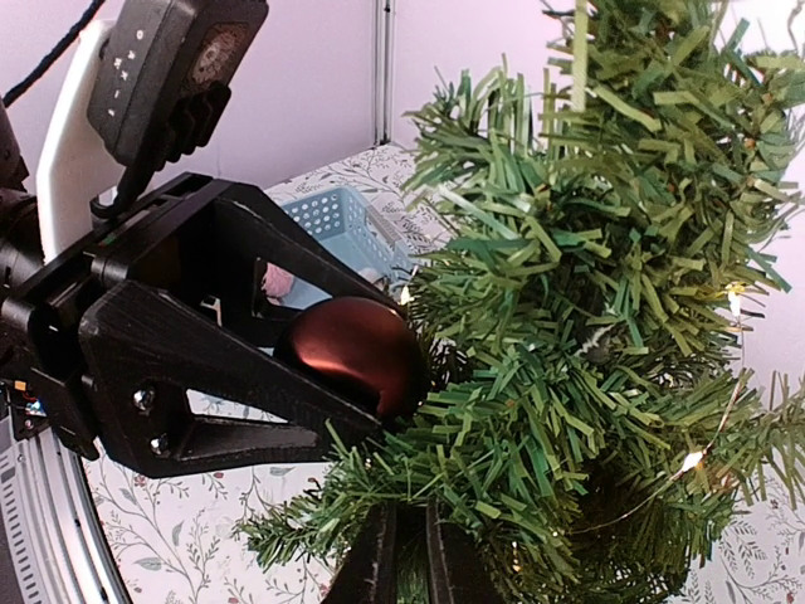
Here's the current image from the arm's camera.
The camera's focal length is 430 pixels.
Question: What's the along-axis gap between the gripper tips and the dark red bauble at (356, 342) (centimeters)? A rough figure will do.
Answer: 4 centimeters

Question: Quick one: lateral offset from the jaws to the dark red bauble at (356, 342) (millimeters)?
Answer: 14 millimeters left

